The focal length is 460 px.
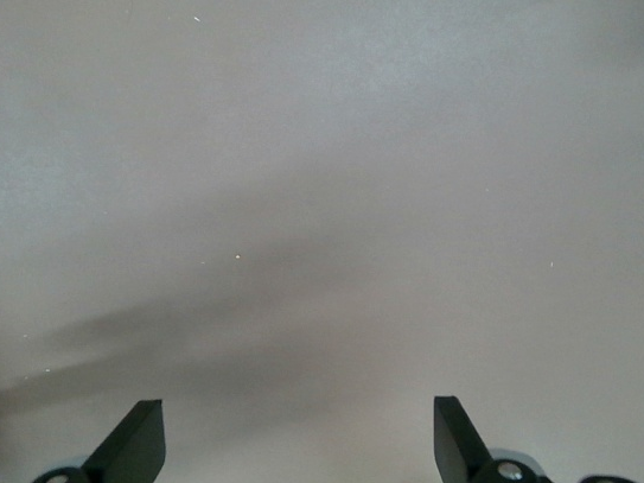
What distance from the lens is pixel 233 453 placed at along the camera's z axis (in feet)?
2.13

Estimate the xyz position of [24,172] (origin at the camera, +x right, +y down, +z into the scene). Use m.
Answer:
(-0.359, -0.083, 0.555)

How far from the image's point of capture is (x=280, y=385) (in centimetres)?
61.9

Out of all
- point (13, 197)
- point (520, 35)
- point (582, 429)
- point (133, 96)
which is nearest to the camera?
point (520, 35)

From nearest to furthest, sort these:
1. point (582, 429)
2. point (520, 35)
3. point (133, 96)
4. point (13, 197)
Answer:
1. point (520, 35)
2. point (133, 96)
3. point (13, 197)
4. point (582, 429)

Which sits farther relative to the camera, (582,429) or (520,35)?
(582,429)

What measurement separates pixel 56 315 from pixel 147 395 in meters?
0.16

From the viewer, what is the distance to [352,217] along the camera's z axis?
55.5cm

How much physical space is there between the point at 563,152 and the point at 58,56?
58.9 centimetres

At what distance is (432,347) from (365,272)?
0.445 ft

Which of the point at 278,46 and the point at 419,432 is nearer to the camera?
the point at 278,46

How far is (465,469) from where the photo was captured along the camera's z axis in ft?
0.38

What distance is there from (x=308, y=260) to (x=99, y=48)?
341mm

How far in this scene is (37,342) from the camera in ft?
2.02

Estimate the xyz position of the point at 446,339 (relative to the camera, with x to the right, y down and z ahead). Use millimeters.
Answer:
(162, 128, 593)

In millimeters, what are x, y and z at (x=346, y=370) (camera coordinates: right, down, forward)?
(33, 172, 610)

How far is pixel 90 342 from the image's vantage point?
61.2 centimetres

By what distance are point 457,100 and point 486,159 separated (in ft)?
0.25

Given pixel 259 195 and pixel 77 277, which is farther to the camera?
pixel 77 277

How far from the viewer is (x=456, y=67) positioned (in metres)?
0.51

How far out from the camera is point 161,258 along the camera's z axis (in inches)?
22.73

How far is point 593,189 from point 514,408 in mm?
307

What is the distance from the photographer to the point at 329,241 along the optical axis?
56.4 cm
